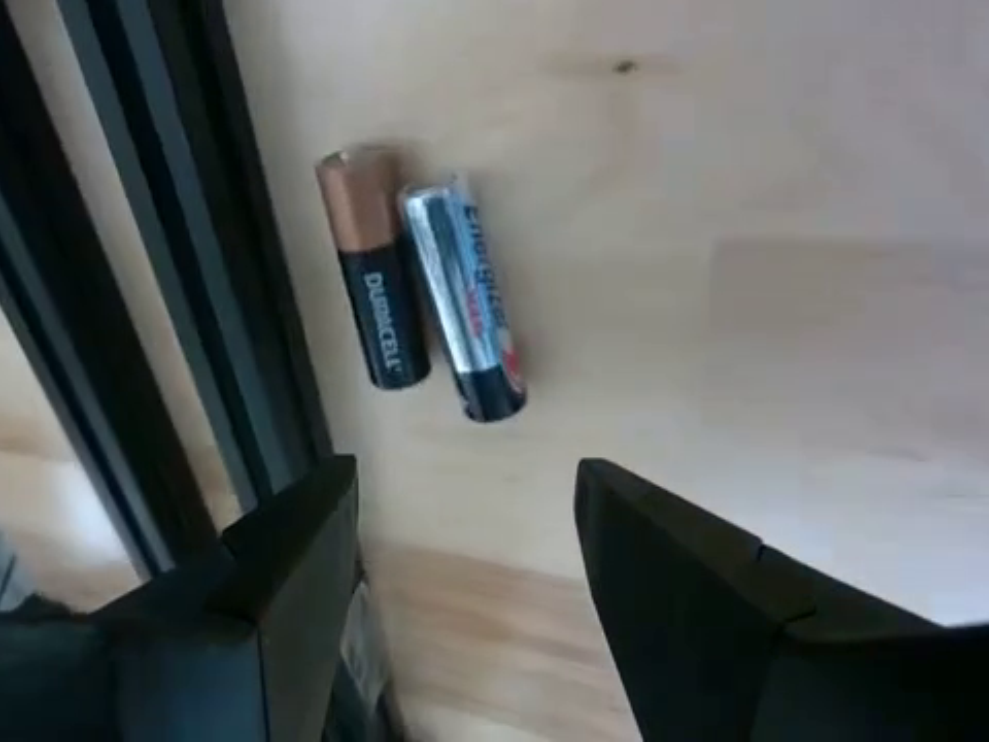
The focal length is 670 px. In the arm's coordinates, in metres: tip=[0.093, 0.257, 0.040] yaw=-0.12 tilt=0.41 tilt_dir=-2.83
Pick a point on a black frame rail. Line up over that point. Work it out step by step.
Black frame rail: at (190, 310)
Going straight down, the gripper lands at: (518, 400)
Error right in the image ≈ -0.076 m
Error up in the image ≈ 0.009 m
Image right, in the arm's axes = (cos(yaw), sin(yaw)) = (cos(-0.12), sin(-0.12)) = (0.993, -0.120)
Image up, in the arm's axes = (-sin(yaw), cos(yaw)) = (0.120, 0.993)
Move = error right × image right + error up × image up = -0.076 × (0.993, -0.120) + 0.009 × (0.120, 0.993) = (-0.074, 0.018) m
Goal = tip + move = (0.093, 0.257) + (-0.074, 0.018) = (0.019, 0.275) m
Distance to move = √((-0.074)² + 0.018²) = 0.076 m
Lined up before moving (within 0.02 m)? 0.076 ≥ 0.02, so no
